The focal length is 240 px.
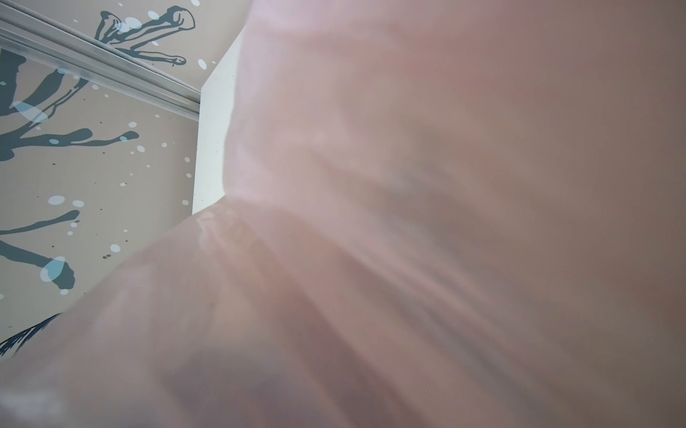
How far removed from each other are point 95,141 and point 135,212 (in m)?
0.114

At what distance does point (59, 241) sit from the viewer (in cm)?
32.7

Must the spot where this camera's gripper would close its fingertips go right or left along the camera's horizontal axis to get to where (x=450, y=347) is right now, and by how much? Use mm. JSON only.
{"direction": "right", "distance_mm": 48}

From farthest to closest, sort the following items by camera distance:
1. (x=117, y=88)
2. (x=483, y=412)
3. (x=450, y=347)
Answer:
(x=117, y=88) → (x=450, y=347) → (x=483, y=412)

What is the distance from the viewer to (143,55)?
1.282 feet

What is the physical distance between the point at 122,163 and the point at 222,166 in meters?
0.218

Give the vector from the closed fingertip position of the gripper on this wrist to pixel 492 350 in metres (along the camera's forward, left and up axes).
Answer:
(0.002, -0.062, -0.002)

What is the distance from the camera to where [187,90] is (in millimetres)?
452

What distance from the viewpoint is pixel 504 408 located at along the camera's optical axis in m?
0.070

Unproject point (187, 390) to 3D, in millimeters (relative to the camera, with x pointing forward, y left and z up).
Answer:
(73, 47, -51)

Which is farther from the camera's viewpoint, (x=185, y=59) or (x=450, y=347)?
(x=185, y=59)

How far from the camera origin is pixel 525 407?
0.062m

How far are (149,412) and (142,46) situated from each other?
1.658 feet

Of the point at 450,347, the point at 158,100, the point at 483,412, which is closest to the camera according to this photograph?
the point at 483,412

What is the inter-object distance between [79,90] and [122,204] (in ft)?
0.565

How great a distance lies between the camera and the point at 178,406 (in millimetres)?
69

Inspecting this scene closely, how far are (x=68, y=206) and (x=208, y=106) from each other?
0.236m

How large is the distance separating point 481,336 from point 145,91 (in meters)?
0.568

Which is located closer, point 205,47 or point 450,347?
point 450,347

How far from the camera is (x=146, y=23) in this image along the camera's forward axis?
346 mm

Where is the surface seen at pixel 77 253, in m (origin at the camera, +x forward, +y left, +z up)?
(0.337, 0.373, -0.056)

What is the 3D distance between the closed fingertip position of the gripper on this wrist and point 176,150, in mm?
502

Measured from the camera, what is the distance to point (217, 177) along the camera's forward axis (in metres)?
0.336

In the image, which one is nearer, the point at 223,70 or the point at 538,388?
the point at 538,388

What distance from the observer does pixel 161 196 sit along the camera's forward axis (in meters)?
0.424

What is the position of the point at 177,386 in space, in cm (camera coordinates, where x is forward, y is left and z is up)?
(6.9, 4.7, -4.7)
